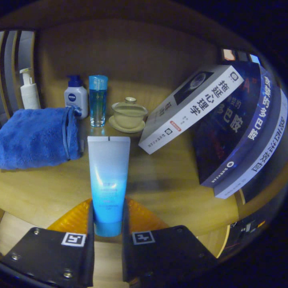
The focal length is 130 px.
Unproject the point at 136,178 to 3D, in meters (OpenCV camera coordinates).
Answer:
(-0.011, 0.063, 0.205)

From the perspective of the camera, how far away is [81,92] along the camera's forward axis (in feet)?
0.865

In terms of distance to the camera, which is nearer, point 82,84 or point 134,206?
point 134,206

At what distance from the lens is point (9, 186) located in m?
0.111

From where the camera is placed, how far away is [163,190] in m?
0.197

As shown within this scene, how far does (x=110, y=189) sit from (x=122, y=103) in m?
0.242

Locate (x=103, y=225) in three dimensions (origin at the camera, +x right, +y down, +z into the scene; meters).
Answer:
(-0.034, 0.094, 0.102)

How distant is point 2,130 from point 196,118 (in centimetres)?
33.2

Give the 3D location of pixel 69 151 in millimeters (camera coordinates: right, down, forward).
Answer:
(-115, 13, 179)

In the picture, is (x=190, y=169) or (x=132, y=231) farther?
(x=190, y=169)

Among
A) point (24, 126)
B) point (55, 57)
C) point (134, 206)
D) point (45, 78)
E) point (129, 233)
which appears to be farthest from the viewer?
point (45, 78)

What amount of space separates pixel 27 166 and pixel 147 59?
0.371m

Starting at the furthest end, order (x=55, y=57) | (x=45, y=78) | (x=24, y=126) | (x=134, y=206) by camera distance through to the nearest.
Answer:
(x=45, y=78) → (x=55, y=57) → (x=24, y=126) → (x=134, y=206)

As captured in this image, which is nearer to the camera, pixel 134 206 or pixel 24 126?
pixel 134 206

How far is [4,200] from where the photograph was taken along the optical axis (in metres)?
0.089

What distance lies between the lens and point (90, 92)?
24.1 centimetres

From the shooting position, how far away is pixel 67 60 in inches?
9.30

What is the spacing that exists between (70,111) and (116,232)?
9.33 inches

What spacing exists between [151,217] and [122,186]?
4.1cm

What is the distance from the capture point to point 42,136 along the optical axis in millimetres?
147

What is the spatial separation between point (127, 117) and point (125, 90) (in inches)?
4.57

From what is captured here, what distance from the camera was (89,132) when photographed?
0.915ft

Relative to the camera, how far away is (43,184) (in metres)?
0.143
